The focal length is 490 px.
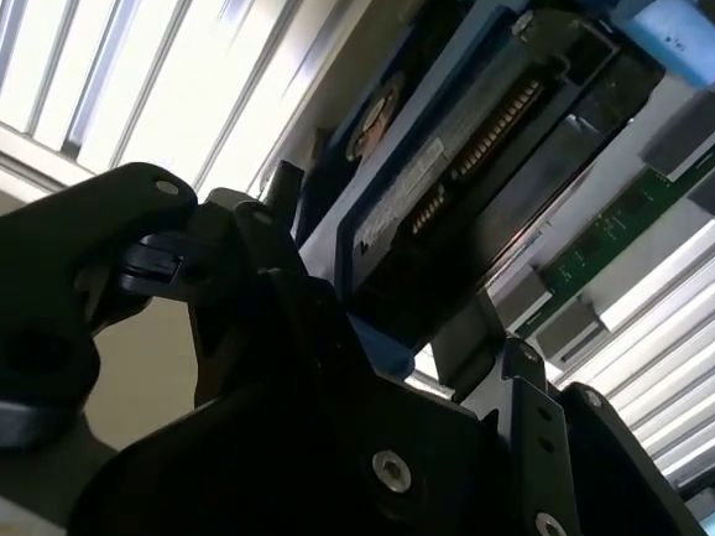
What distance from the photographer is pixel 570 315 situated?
10.76 inches

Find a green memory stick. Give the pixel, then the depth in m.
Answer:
(603, 237), 0.240 m

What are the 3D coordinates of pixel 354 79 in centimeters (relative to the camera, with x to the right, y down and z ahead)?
(-0.1, -8.3, 21.4)

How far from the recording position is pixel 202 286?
0.101m

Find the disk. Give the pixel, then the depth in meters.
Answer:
[494,157], 0.083 meters

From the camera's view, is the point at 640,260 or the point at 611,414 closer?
the point at 611,414

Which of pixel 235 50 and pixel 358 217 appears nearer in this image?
pixel 358 217

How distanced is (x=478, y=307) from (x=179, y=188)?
0.271 ft

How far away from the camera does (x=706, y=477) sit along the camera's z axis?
37.9 centimetres

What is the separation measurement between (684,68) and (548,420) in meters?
0.065

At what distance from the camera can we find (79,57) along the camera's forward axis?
21.6 centimetres

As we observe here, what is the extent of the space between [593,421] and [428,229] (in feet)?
0.191

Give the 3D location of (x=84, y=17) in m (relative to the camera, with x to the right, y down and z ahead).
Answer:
(-0.119, -0.109, 0.207)

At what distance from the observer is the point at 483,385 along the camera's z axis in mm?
114

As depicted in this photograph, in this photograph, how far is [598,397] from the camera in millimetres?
116

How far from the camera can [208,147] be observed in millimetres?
238

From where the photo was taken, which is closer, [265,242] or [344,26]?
[265,242]

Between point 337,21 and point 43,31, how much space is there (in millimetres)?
130

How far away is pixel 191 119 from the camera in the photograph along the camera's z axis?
0.757ft
